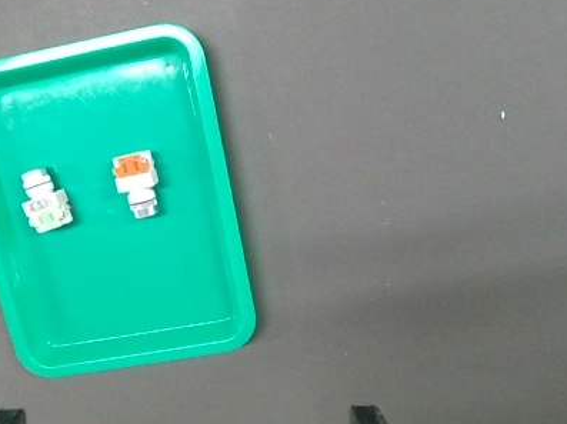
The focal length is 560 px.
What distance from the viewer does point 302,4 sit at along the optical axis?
1.769 feet

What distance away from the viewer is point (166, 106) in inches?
21.75

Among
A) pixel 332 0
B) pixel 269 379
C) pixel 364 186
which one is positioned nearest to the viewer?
pixel 332 0

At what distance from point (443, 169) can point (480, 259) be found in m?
0.103

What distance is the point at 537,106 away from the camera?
56.4 centimetres

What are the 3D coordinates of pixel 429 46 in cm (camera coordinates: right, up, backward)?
(13.7, 15.7, -55.0)

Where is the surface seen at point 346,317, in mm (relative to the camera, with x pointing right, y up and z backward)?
(66, -114, -602)

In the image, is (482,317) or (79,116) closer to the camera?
(79,116)

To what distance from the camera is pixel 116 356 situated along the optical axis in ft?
1.876

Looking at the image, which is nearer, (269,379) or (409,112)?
(409,112)

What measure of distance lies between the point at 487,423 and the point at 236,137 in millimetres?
420

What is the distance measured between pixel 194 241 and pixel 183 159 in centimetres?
8.8

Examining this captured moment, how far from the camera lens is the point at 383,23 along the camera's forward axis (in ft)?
1.788

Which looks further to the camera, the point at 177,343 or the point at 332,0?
the point at 177,343

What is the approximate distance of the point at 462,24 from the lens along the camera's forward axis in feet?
1.796

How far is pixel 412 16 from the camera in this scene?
54.4 centimetres

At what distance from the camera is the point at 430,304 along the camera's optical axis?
601 mm

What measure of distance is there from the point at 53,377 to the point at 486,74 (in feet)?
1.779

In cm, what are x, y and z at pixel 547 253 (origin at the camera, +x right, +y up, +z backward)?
(26.8, -4.3, -59.3)

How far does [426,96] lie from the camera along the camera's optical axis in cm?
55.9

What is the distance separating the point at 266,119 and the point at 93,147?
7.09 inches

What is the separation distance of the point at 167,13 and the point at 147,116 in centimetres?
10.1

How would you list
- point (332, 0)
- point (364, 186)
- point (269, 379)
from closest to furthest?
1. point (332, 0)
2. point (364, 186)
3. point (269, 379)
